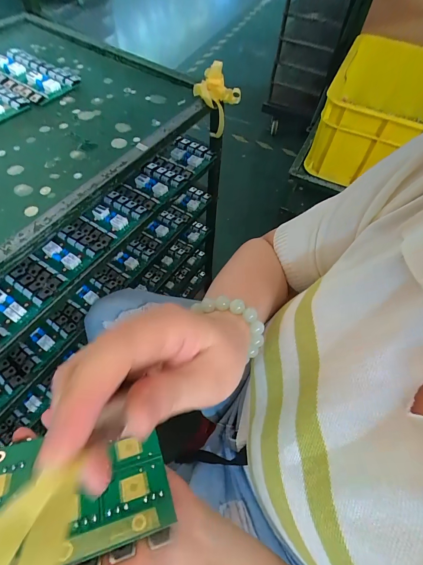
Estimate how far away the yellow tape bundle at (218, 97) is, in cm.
51.8
